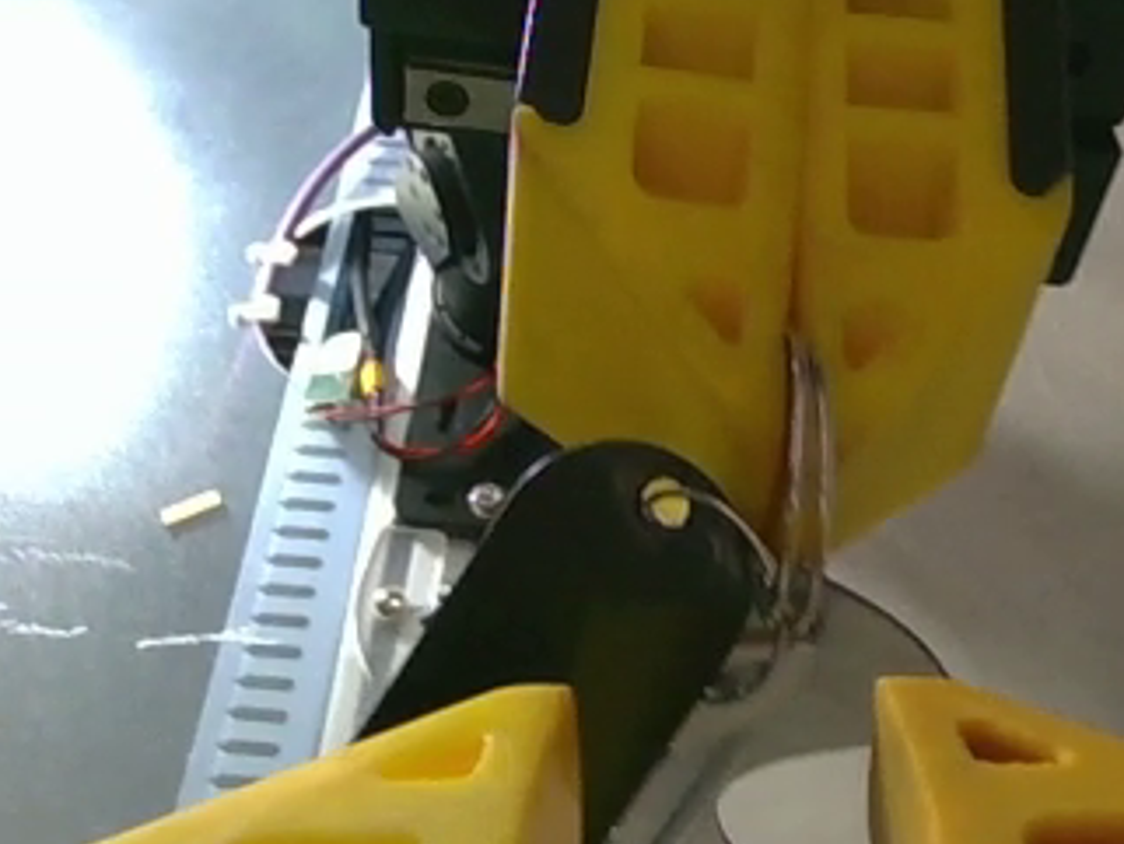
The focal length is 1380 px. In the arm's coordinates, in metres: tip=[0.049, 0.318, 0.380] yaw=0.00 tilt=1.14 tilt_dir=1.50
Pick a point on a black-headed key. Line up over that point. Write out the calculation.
Black-headed key: at (607, 618)
Spot straight below the gripper: below the image
Gap right in the image ≈ -0.008 m
Gap up in the image ≈ 0.013 m
Image right, in the arm's axes = (cos(yaw), sin(yaw)) = (cos(0.00), sin(0.00)) = (1.000, 0.000)
Image up, in the arm's axes = (-sin(yaw), cos(yaw)) = (0.000, 1.000)
Move = gap right × image right + gap up × image up = -0.008 × (1.000, 0.000) + 0.013 × (0.000, 1.000) = (-0.008, 0.013) m
Target = tip + move = (0.049, 0.318) + (-0.008, 0.013) = (0.041, 0.331) m
Length of the move = √((-0.008)² + 0.013²) = 0.015 m
Lined up before the move (within 0.02 m)? 0.015 < 0.02, so yes
